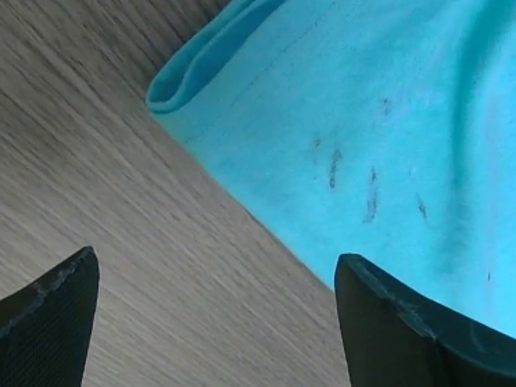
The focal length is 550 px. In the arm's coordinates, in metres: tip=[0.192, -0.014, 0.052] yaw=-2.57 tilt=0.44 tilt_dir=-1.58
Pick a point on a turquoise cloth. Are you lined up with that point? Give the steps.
Turquoise cloth: at (433, 95)
Going straight down, the gripper lands at: (189, 192)
Error right in the image ≈ 0.086 m
Error up in the image ≈ 0.028 m
Image right, in the arm's axes = (cos(yaw), sin(yaw)) = (cos(-2.57), sin(-2.57)) = (-0.841, -0.541)
Image up, in the arm's axes = (-sin(yaw), cos(yaw)) = (0.541, -0.841)
Move = error right * image right + error up * image up = 0.086 * (-0.841, -0.541) + 0.028 * (0.541, -0.841) = (-0.057, -0.070) m
Target = tip + move = (0.192, -0.014) + (-0.057, -0.070) = (0.135, -0.084) m
Length of the move = sqrt((-0.057)^2 + (-0.070)^2) = 0.090 m
Lined up (within 0.02 m)? 0.090 >= 0.02, so no
